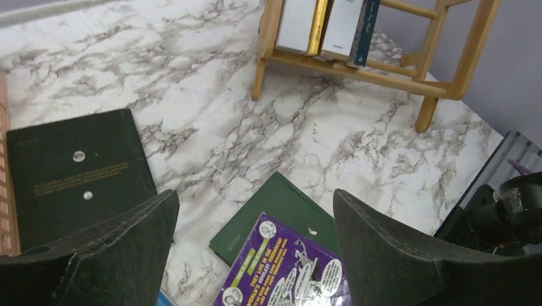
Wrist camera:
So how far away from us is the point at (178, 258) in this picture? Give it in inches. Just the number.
14.4
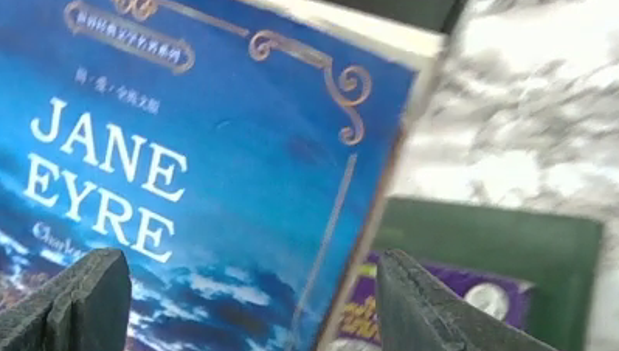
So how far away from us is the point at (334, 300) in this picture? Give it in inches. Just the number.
6.2
